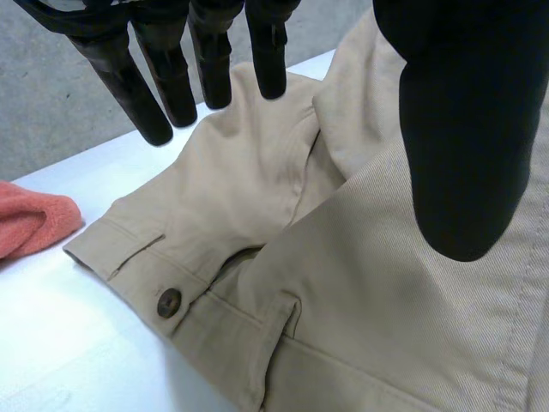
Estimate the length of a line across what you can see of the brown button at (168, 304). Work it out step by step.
True size ≈ 2.1 cm
Edge pixels: (162, 317), (176, 289)
Size in the image = √((176 − 162)² + (317 − 289)²) = 31 px
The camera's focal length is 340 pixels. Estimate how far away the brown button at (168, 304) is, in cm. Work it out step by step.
Depth = focal length × true size / size in the image = 340 × 2.1 / 31 = 23.0 cm
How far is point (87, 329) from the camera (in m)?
0.237
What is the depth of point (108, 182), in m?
0.453
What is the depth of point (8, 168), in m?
0.603
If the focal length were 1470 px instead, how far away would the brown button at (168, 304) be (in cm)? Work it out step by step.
Depth = focal length × true size / size in the image = 1470 × 2.1 / 31 = 99.6 cm
